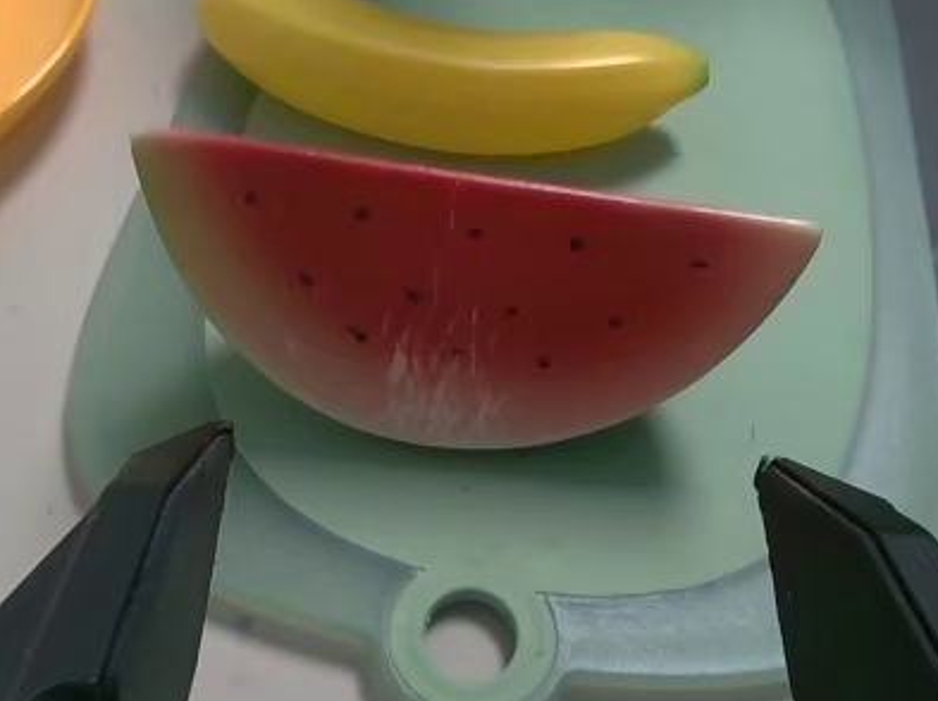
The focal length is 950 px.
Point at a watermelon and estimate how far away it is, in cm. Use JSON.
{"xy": [435, 306], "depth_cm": 17.5}
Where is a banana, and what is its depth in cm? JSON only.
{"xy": [395, 75], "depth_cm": 25.3}
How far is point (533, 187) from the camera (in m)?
0.162
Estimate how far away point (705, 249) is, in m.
0.166
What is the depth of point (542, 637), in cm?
18.0
